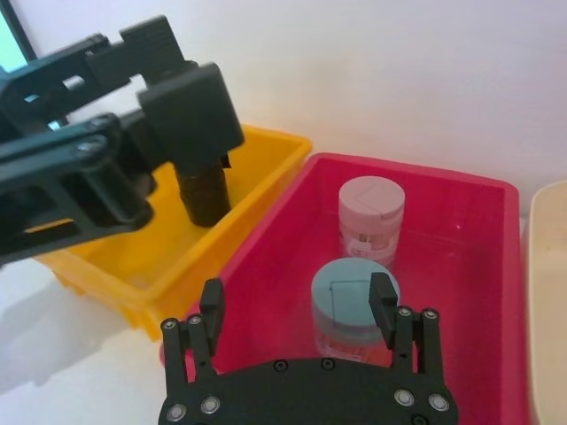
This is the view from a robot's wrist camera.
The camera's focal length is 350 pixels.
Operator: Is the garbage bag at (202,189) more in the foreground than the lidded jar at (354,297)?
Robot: No
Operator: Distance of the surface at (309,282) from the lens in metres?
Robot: 0.309
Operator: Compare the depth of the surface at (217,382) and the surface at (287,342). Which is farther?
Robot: surface at (287,342)
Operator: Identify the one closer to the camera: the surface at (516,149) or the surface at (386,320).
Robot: surface at (386,320)
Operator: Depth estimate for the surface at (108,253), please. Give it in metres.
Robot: 0.362
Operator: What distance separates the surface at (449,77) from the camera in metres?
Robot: 0.321
